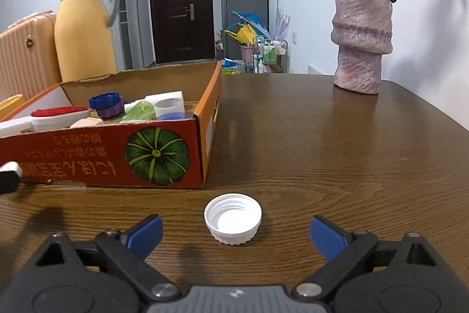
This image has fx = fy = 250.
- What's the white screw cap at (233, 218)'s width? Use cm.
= 4.2
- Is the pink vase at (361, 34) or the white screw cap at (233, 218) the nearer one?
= white screw cap
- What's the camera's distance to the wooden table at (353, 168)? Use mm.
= 243
